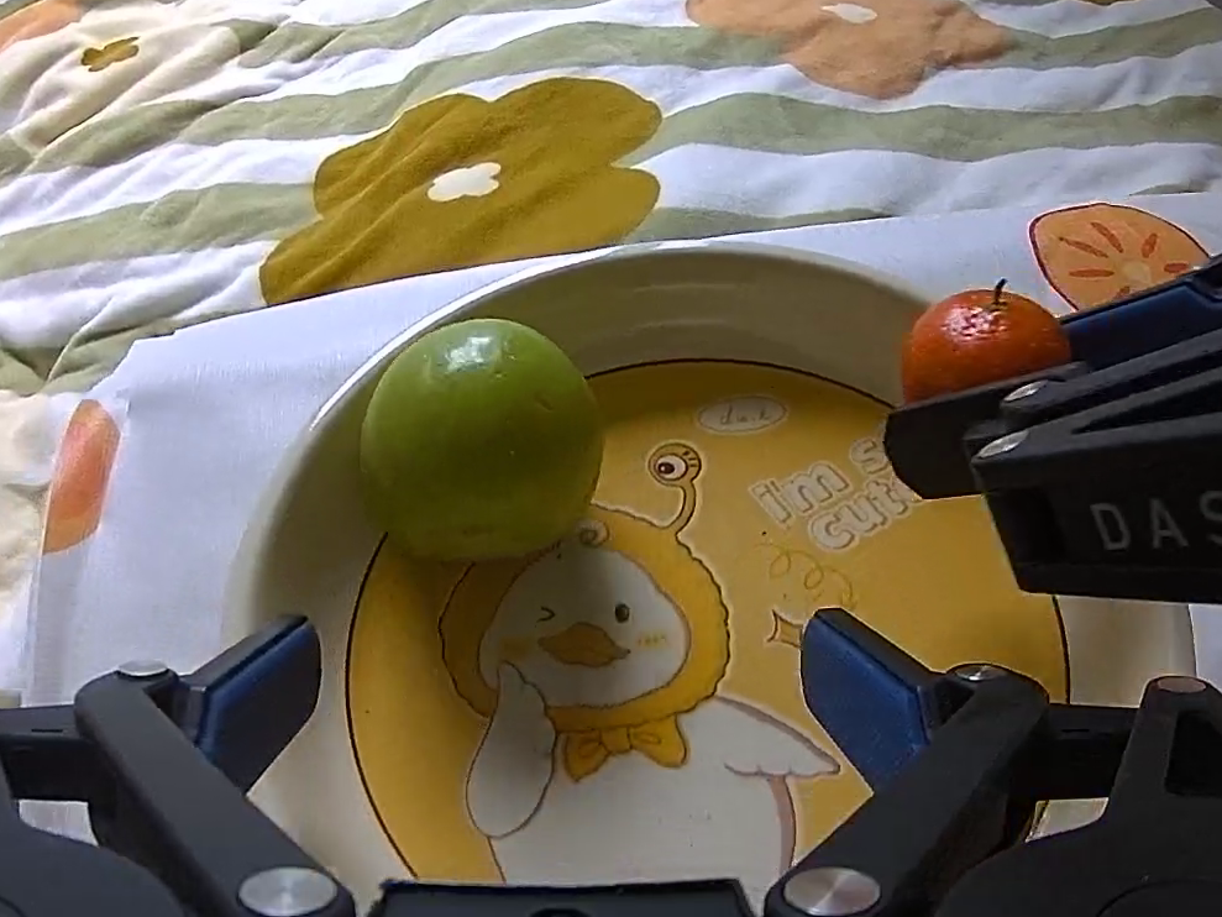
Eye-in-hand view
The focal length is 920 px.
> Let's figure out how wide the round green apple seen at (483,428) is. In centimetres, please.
around 5.0 centimetres
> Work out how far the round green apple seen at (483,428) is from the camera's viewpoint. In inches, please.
around 7.1 inches
